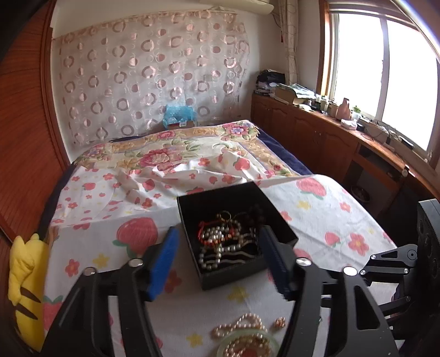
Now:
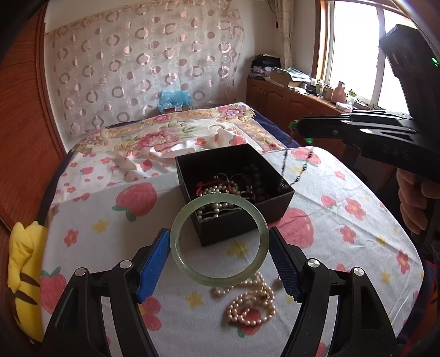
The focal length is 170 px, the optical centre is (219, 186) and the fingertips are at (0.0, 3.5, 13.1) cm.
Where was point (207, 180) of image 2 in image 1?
[210, 219]
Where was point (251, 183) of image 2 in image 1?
[254, 224]
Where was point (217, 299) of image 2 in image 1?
[217, 340]
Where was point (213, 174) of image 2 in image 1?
[215, 212]
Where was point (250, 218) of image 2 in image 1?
[252, 266]
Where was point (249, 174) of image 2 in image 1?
[253, 215]
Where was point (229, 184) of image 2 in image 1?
[232, 226]
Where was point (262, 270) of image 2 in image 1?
[261, 314]
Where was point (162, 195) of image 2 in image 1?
[163, 232]
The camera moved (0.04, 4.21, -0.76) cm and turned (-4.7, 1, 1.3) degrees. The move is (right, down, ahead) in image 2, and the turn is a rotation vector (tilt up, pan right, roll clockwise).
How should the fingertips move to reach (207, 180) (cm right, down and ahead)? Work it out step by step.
In image 1: (210, 219)
Lens distortion: small
Without the rotation = (210, 219) rotated by (4.7, -1, -1.3) degrees = (208, 205)
Parallax in y = 205 - 180 = 25 px
Pixels from centre = 205 - 186 = 19 px
Depth = (focal length × move down - pixels from centre × move ahead) / parallax = (170 × 4.21 - 19 × (-0.76)) / 25 = (715.7 - (-14.44)) / 25 = 730.14 / 25 = 29.2 cm
Right of the camera = (x - centre x) × depth / focal length = (207 - 219) × 29.2 / 170 = -2.1 cm
Down from the camera = (y - centre y) × depth / focal length = (180 - 186) × 29.2 / 170 = -1.0 cm
Offset = (right, down, depth) - fingertips = (-2.1, -1.0, 29.2) - (0.0, 3.5, 13.1) = (-2.1, -4.5, 16.1) cm
Between the fingers? no
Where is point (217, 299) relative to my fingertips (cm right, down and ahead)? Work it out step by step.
In image 1: (217, 340)
Lens distortion: too large to triangulate
Depth ≈ 15.6 cm
Right of the camera ≈ -0.2 cm
Down from the camera ≈ 12.3 cm
Offset = (right, down, depth) - fingertips = (-0.2, 12.3, 15.6) - (0.0, 3.5, 13.1) = (-0.2, 8.8, 2.5) cm
Between the fingers? no
